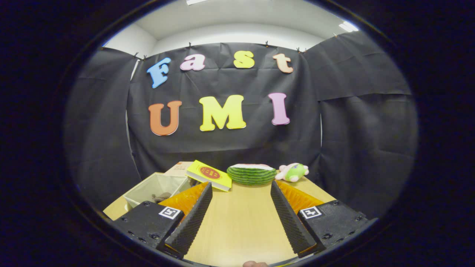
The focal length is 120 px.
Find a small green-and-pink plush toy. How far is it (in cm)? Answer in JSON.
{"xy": [294, 172], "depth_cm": 63.3}
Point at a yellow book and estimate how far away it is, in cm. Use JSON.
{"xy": [208, 175], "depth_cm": 64.5}
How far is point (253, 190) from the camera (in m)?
0.621
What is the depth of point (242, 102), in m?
0.964
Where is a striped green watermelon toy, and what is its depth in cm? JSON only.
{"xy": [251, 173], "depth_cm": 64.7}
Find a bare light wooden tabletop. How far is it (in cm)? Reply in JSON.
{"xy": [241, 222], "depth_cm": 36.8}
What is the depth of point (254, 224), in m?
0.350
